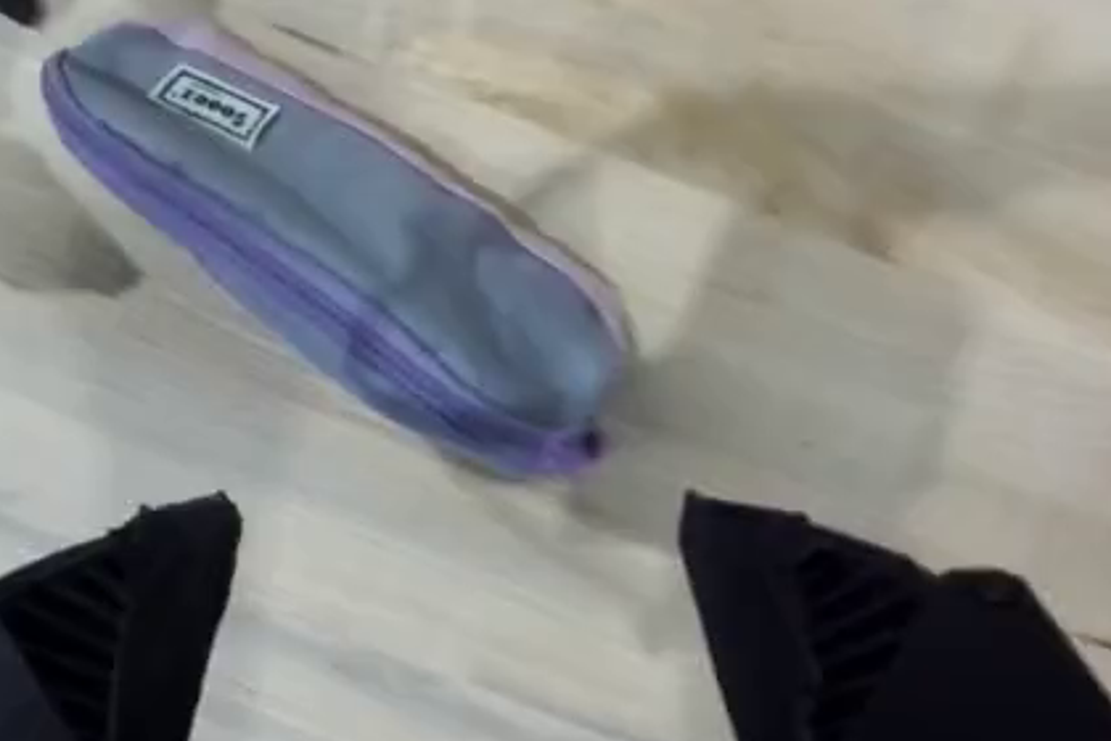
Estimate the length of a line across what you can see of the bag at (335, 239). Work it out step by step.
Actual size: about 20.3 cm
Opposite edges: (60, 54), (595, 415)
Size in pixels = sqrt((595 - 60)^2 + (415 - 54)^2) = 645 px
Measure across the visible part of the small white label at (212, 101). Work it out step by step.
Actual size: about 3.5 cm
Opposite edges: (166, 77), (263, 127)
Size in pixels = sqrt((263 - 166)^2 + (127 - 77)^2) = 109 px
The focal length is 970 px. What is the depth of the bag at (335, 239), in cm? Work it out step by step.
Distance = focal length * actual size / size in pixels = 970 * 20.3 / 645 = 30.5 cm
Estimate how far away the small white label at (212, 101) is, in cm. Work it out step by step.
Distance = focal length * actual size / size in pixels = 970 * 3.5 / 109 = 31.1 cm
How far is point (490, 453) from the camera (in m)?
0.314
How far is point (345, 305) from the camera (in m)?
0.292
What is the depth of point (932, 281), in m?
0.355
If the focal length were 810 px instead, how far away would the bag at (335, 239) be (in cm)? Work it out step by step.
Distance = focal length * actual size / size in pixels = 810 * 20.3 / 645 = 25.5 cm
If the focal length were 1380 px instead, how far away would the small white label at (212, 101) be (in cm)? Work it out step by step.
Distance = focal length * actual size / size in pixels = 1380 * 3.5 / 109 = 44.3 cm
